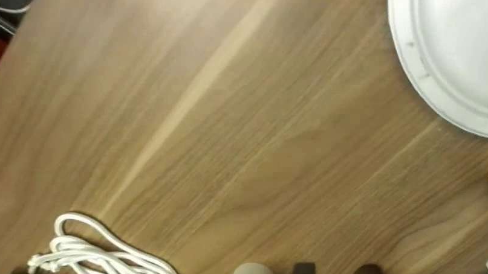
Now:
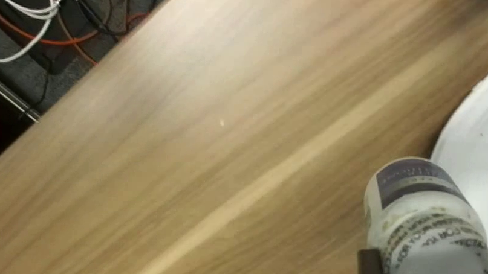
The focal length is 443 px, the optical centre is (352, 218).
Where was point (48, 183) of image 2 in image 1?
[60, 55]
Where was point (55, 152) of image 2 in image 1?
[59, 24]
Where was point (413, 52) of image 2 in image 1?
out of view
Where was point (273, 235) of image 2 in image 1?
[262, 81]
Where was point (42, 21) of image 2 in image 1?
out of view
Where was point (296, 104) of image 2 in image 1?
out of view
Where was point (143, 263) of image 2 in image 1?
[156, 124]
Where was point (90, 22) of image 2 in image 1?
out of view
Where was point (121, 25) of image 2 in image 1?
out of view
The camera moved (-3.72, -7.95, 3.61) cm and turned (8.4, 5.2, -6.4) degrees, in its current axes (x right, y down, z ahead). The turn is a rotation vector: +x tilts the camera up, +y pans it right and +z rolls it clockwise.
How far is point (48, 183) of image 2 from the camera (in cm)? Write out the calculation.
Same point in image 1: (60, 55)
Lens distortion: small
With the camera's turn undone = (60, 55) rotated by (-8.4, -5.2, 6.4) degrees = (32, 84)
Disparity in y = 84 - 183 = -99 px
Pixels from centre = 84 - 218 = -134 px
Depth = (focal length * move down - pixels from centre * move ahead) / disparity = (443 * (-7.95) - (-134) * 3.61) / (-99) = (-3521.85 - (-483.74)) / (-99) = -3038.11 / (-99) = 30.7 cm
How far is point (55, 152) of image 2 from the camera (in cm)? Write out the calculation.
Same point in image 1: (59, 24)
Lens distortion: small
With the camera's turn undone = (59, 24) rotated by (-8.4, -5.2, 6.4) degrees = (38, 55)
Disparity in y = 55 - 152 = -97 px
Pixels from centre = 55 - 218 = -163 px
Depth = (focal length * move down - pixels from centre * move ahead) / disparity = (443 * (-7.95) - (-163) * 3.61) / (-97) = (-3521.85 - (-588.43)) / (-97) = -2933.42 / (-97) = 30.2 cm
